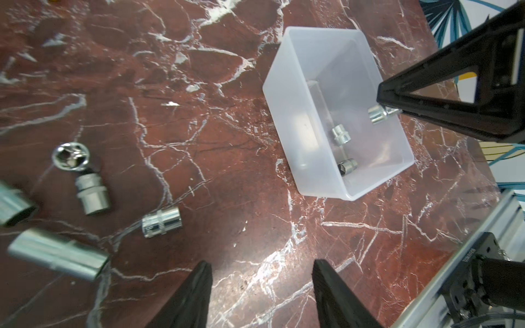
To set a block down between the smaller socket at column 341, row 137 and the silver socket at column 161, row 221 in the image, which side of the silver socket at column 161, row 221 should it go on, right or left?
Right
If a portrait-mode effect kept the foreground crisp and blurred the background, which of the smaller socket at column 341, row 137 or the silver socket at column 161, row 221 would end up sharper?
The silver socket
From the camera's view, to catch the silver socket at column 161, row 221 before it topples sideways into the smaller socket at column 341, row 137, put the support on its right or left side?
Right
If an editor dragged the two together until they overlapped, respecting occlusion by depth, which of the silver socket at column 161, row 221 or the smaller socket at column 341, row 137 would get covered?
The smaller socket
